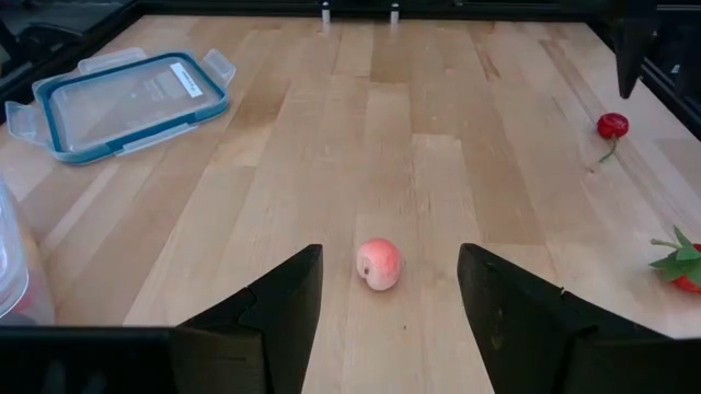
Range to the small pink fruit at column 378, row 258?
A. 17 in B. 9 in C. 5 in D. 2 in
B. 9 in
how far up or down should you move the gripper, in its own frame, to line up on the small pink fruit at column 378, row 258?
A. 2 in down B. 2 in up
A. 2 in down
